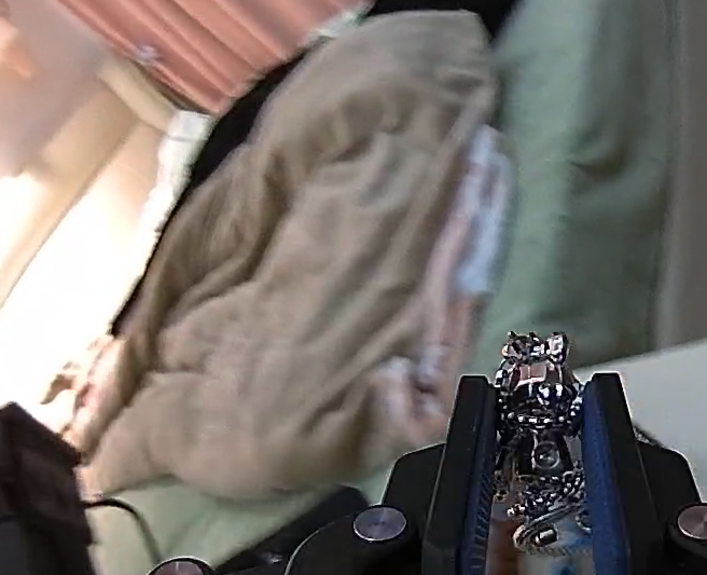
Input: How far back from the lens is point column 127, row 166? Answer in cm. Tell me briefly.
Output: About 237.5 cm from the camera.
Input: Of the two, point column 244, row 77 and point column 312, row 103, which is closest to the camera? Tell me briefly.
Output: Point column 312, row 103.
Input: Are the camera and point column 119, row 138 less than 160 cm apart?
Output: no
Input: Which of point column 122, row 470 and point column 176, row 525 is at the front, depth-wise? Tell me briefly.
Output: Should be point column 176, row 525.
Input: Range to point column 281, row 136? Answer in cm. Tell me briefly.
Output: Looks like 77.8 cm.
Input: If you stretched a string from point column 176, row 525 straight to point column 312, row 103, how long would it be? Answer in cm. Tell me briefly.
Output: ~53.2 cm
